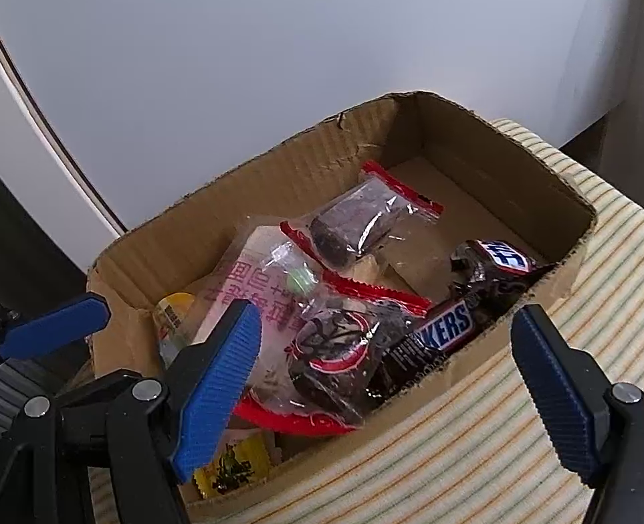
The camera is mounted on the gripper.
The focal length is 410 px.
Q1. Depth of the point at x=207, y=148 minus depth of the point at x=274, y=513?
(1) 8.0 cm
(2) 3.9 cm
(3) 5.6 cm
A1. 3

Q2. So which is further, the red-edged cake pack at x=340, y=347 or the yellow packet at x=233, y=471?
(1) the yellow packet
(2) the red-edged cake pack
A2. 1

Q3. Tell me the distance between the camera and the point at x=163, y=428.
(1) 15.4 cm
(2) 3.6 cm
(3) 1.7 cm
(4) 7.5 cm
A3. 4

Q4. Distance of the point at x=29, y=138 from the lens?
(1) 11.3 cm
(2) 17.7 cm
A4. 2

